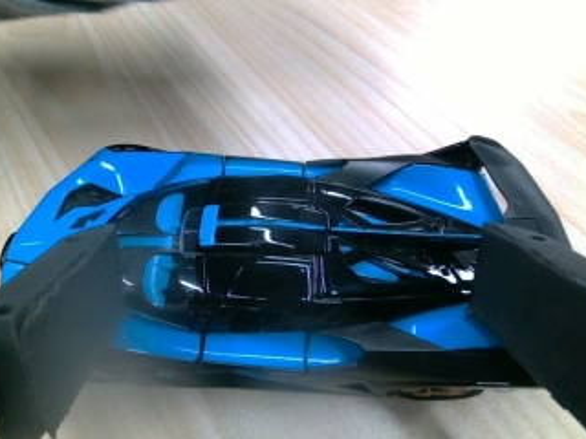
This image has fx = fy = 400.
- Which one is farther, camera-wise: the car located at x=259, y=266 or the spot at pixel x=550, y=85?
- Probably the spot at pixel x=550, y=85.
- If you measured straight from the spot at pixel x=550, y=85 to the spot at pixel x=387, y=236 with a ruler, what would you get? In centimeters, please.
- Roughly 14.5 centimeters in a straight line.
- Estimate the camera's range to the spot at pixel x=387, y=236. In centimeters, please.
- The depth is 9.9 centimeters.
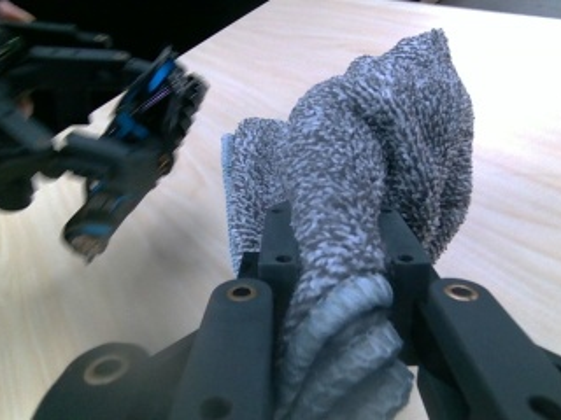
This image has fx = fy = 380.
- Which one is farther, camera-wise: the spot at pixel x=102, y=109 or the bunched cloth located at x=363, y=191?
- Probably the spot at pixel x=102, y=109.
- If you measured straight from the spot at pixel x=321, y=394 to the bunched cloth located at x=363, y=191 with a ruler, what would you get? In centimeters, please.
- Roughly 4.3 centimeters in a straight line.
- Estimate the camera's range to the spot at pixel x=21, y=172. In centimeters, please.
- The depth is 16.9 centimeters.
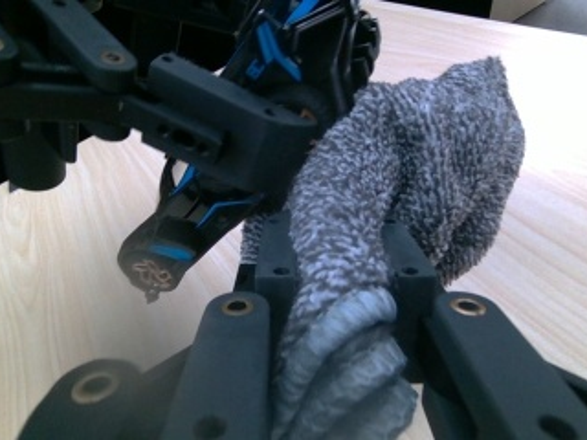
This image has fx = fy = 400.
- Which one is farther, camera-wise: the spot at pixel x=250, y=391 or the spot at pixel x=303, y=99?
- Probably the spot at pixel x=303, y=99.
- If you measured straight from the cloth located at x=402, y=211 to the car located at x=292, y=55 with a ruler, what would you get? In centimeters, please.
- Roughly 4.7 centimeters in a straight line.
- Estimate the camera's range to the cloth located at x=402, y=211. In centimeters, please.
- The depth is 10.0 centimeters.
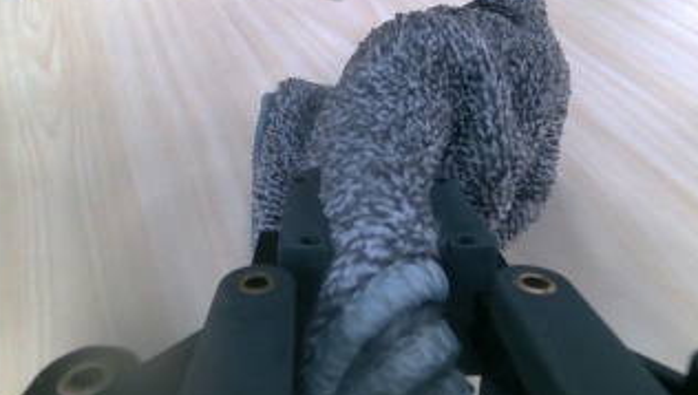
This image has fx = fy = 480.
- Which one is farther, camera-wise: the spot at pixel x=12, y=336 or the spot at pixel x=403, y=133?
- Probably the spot at pixel x=12, y=336.
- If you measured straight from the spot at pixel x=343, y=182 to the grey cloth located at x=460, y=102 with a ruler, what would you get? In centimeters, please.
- Roughly 3.2 centimeters in a straight line.
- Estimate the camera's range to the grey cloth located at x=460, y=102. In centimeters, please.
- The depth is 9.6 centimeters.
